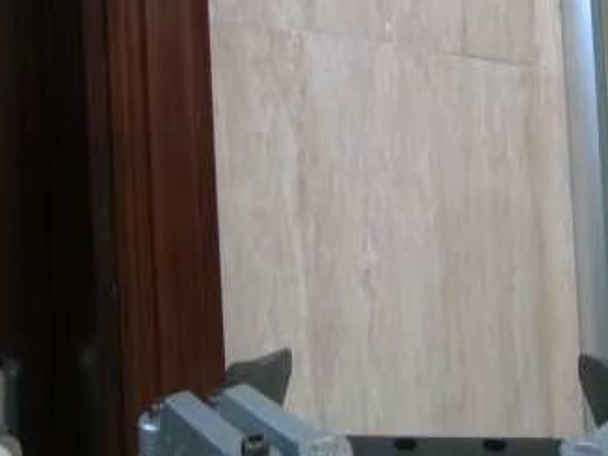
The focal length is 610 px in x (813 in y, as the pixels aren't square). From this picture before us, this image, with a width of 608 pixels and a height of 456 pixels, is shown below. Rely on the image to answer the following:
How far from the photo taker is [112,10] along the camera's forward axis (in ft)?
1.341

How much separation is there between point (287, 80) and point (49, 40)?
16.9 centimetres

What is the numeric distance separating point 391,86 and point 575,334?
34.9 centimetres

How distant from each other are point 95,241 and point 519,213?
43.7 cm

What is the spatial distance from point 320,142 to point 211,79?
0.110 meters

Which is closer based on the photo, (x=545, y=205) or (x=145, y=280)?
(x=145, y=280)

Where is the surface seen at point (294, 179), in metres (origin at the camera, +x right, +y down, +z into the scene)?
(-0.007, -0.030, 0.492)

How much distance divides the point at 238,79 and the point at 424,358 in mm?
258

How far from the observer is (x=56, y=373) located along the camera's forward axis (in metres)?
0.474

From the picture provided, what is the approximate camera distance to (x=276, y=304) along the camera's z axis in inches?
18.95

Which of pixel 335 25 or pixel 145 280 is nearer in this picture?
pixel 145 280

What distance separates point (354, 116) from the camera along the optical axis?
1.727 ft

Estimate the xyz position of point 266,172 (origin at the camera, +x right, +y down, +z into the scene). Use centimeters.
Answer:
(-2.8, -3.3, 47.9)

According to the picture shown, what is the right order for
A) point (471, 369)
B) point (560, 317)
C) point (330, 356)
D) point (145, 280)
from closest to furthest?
point (145, 280)
point (330, 356)
point (471, 369)
point (560, 317)

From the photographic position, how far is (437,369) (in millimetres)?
573

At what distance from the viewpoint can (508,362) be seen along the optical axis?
0.629 m

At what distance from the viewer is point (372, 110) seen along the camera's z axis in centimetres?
53.7

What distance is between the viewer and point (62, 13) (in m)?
0.437

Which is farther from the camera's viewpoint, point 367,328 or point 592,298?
point 592,298

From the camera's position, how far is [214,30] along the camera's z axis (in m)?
0.458

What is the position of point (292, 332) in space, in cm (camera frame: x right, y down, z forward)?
(-0.8, 6.1, 48.8)

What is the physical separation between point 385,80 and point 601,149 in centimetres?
32.0

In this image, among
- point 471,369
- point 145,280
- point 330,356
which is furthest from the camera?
point 471,369
